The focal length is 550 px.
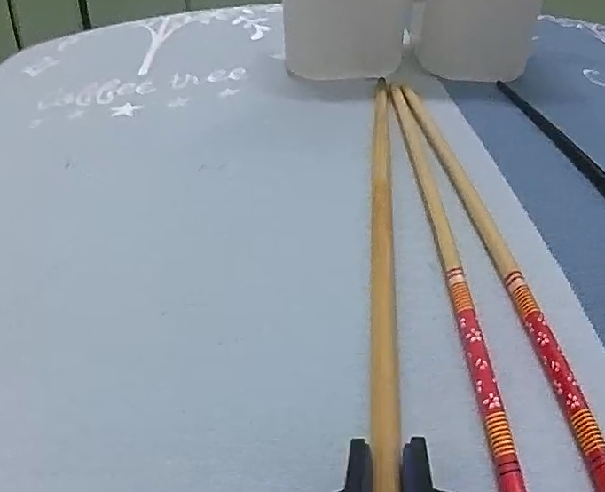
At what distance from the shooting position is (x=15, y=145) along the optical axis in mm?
268

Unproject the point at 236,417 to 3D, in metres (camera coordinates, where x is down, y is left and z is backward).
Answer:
(0.045, 0.018, -0.138)

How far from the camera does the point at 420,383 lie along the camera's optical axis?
0.467 ft

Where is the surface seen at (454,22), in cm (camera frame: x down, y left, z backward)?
(-12.5, -7.9, -27.5)

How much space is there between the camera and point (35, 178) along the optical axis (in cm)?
23.9

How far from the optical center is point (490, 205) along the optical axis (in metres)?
0.202

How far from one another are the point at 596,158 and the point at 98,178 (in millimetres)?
230

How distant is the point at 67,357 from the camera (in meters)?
0.157

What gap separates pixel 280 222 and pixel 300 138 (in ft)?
0.199

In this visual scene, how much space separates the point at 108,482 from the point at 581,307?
0.152 m

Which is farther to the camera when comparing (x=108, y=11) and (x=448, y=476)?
(x=108, y=11)

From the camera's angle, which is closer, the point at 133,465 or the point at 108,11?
the point at 133,465

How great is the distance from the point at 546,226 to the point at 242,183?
0.120 m

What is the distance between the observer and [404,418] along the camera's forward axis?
13.4cm

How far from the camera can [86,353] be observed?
6.20 inches

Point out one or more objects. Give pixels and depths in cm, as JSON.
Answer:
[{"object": "light blue mat", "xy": [75, 285], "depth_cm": 18.1}, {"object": "plain bamboo chopstick", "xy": [382, 278], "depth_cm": 16.9}]

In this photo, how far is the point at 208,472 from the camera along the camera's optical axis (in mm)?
126

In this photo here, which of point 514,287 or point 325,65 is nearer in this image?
point 514,287
